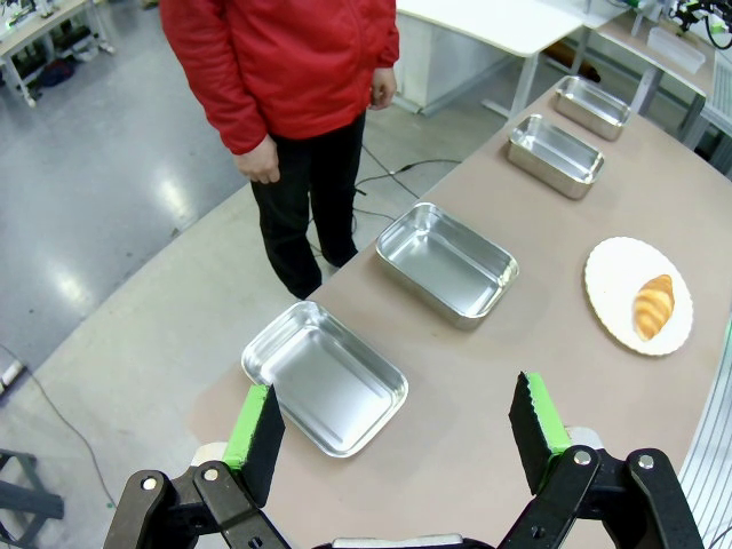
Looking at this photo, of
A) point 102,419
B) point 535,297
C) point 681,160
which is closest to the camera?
point 535,297

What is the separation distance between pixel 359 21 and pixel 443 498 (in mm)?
786

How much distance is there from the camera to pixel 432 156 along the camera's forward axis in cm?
204.7

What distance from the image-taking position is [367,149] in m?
2.068

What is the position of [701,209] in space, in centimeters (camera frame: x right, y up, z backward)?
(74.7, 15.8, -70.1)

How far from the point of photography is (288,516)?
43.0 cm

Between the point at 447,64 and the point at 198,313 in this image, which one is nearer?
the point at 198,313

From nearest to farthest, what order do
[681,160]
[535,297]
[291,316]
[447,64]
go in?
[291,316]
[535,297]
[681,160]
[447,64]

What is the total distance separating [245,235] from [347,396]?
1.414 m

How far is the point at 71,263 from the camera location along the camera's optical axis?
5.590 ft

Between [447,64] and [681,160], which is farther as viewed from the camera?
[447,64]

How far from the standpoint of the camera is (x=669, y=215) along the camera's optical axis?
0.687 m

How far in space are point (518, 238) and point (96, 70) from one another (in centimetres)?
386.1

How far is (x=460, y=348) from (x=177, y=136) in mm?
2250

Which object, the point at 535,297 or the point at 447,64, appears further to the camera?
the point at 447,64

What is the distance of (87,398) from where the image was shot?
4.489 feet

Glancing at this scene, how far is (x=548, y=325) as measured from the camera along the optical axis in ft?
1.851

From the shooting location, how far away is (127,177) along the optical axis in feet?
6.586

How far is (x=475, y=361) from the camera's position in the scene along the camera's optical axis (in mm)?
537

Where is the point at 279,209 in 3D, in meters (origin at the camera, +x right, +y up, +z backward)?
(-0.233, 0.190, -1.089)

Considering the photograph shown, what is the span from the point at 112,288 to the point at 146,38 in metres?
2.873

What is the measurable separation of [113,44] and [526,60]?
12.752 ft

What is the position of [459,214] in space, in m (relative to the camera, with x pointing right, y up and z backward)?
(0.154, 0.110, -0.672)
